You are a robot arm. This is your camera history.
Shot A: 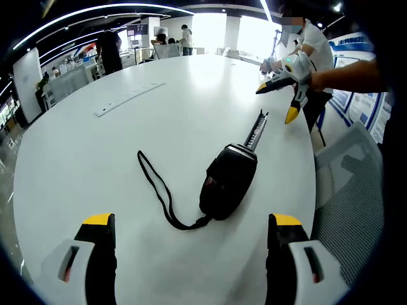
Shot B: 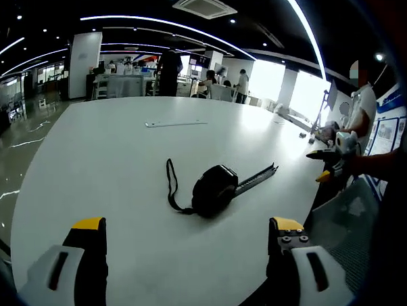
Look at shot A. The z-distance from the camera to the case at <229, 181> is 125 mm.
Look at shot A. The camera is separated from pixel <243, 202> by 185 mm.
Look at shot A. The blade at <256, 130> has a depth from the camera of 296 mm.
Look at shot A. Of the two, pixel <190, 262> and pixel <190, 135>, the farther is pixel <190, 135>.
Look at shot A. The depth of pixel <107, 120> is 294 mm.
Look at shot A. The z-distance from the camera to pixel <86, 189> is 165 mm.
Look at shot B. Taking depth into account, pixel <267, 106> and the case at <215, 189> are 6197 mm apart.
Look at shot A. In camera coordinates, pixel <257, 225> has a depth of 161 mm.
